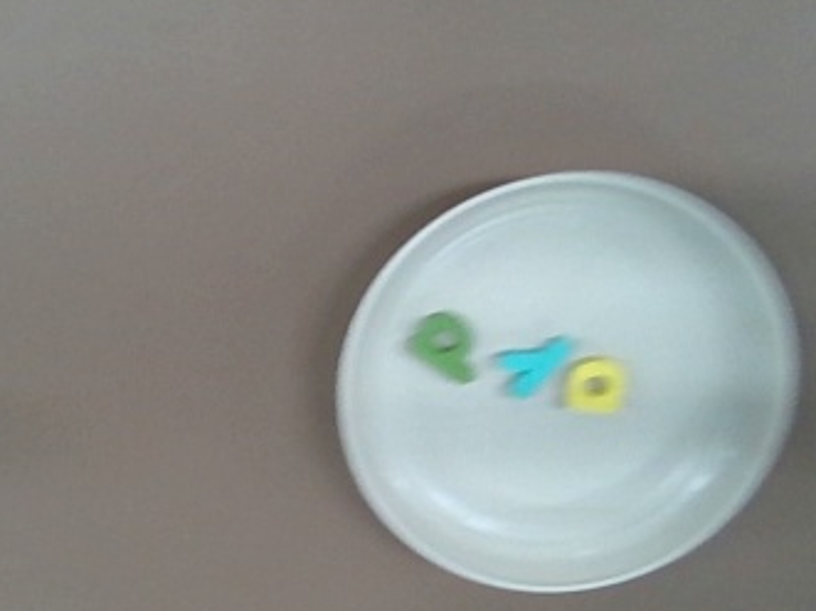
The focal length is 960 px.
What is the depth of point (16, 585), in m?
0.500
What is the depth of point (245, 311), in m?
0.443
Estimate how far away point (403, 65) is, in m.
0.402
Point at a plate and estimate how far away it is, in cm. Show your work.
Pixel: (568, 378)
Edge pixels: (338, 381), (795, 381)
Span in the image = 795 − 338 = 457 px
Real span ≈ 19.9 cm
Distance from the camera = focal length × real span ÷ span in the image = 960 × 19.9 ÷ 457 = 41.8 cm
